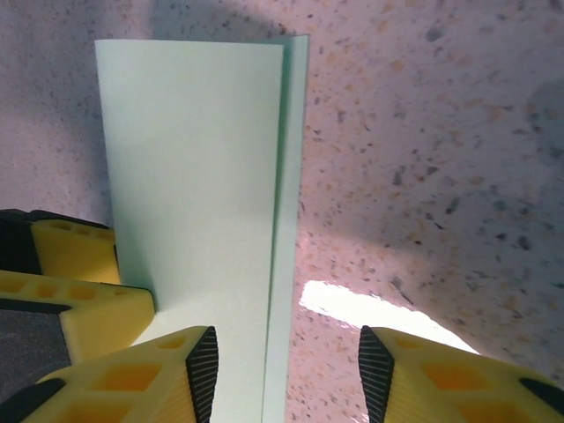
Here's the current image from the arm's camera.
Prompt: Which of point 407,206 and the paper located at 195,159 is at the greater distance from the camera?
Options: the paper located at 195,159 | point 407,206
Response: the paper located at 195,159

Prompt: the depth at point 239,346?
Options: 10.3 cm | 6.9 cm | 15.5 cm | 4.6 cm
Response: 15.5 cm

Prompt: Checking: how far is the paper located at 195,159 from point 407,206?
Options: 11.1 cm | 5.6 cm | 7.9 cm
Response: 7.9 cm

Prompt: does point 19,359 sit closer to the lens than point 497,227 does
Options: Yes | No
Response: No

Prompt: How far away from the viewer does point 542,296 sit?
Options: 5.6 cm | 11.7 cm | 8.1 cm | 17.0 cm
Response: 8.1 cm

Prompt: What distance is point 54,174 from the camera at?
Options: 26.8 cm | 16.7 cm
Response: 26.8 cm

